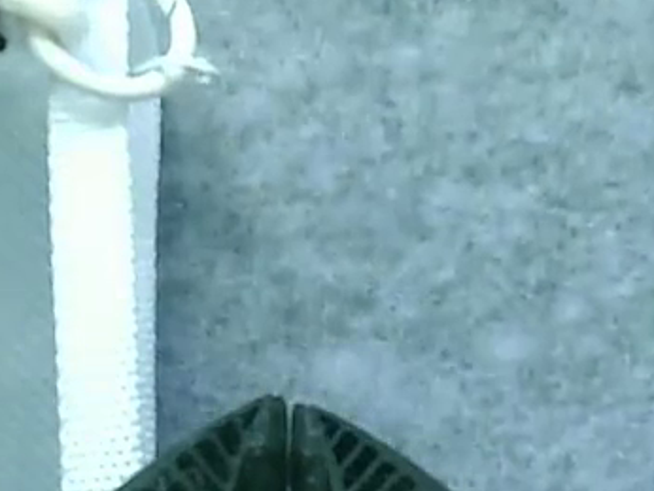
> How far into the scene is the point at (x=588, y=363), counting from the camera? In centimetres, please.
About 13.6 cm from the camera.
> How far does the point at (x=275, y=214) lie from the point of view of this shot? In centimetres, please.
14.0 cm or so.
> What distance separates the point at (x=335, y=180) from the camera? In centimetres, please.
Its depth is about 14.1 cm.
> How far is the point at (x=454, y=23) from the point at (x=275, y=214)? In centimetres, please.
Just about 4.5 cm.
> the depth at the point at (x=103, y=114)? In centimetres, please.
About 11.4 cm from the camera.
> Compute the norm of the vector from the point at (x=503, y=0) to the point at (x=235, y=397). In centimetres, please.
~8.1 cm
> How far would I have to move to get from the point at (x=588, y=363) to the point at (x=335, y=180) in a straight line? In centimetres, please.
The distance is about 5.1 cm.
